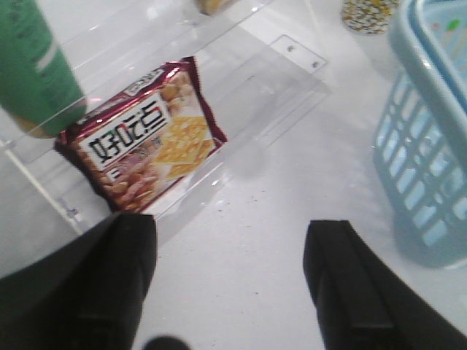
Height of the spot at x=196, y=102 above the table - 8.9 cm
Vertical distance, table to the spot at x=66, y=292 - 29.0 cm
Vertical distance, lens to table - 36.6 cm
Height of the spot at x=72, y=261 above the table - 28.6 cm
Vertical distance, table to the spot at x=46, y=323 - 29.5 cm
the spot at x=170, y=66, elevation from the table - 12.4 cm
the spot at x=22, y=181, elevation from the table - 0.0 cm
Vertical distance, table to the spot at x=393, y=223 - 0.0 cm
